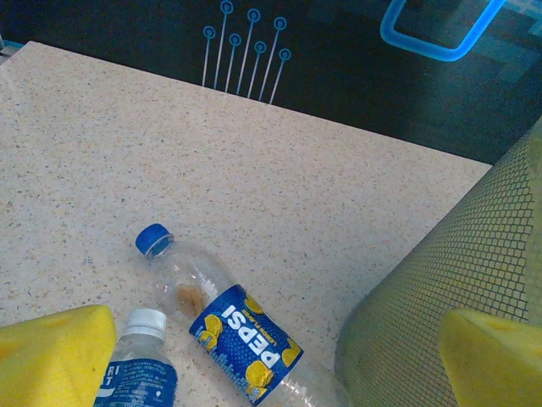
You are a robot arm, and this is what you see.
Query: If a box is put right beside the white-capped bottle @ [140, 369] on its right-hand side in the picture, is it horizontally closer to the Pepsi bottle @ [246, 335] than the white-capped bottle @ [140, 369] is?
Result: Yes.
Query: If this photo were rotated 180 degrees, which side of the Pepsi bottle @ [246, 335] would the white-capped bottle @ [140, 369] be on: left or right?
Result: Right.
